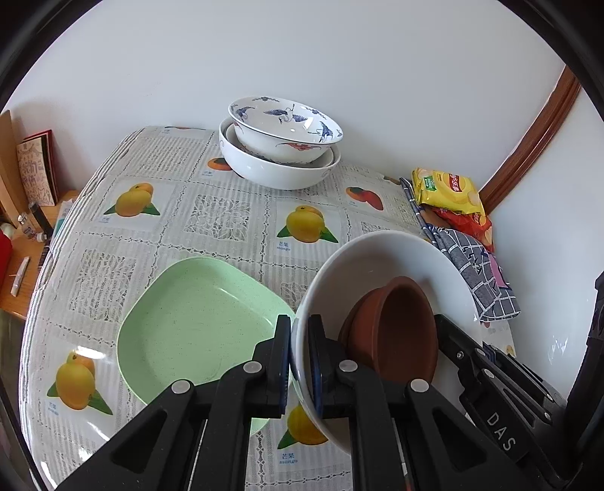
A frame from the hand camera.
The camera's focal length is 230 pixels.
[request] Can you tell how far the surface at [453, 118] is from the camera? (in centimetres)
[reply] Approximately 38.5 cm.
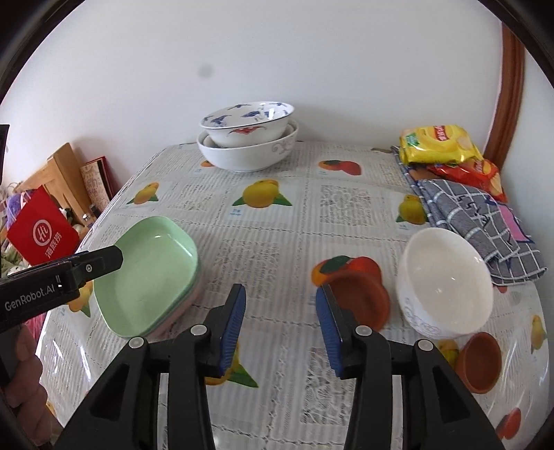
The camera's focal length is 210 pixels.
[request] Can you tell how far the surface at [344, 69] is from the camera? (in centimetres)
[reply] Approximately 34.6 cm.
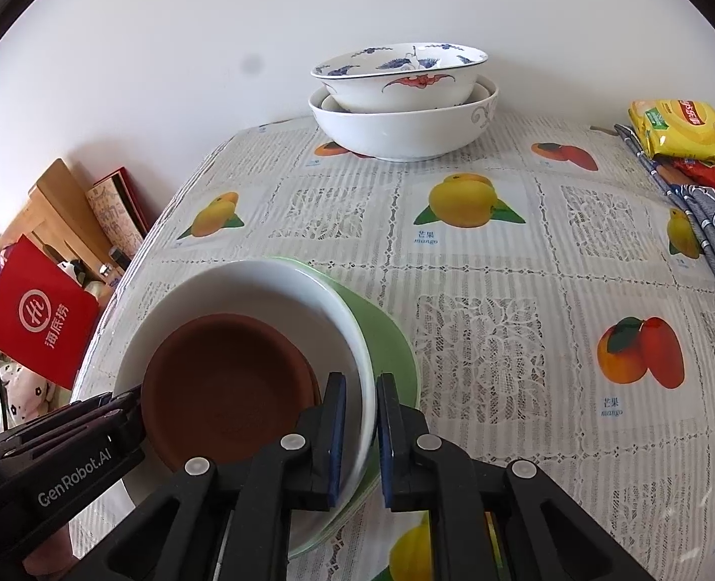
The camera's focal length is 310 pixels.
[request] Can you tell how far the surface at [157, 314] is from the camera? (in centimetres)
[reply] Approximately 12.7 cm.
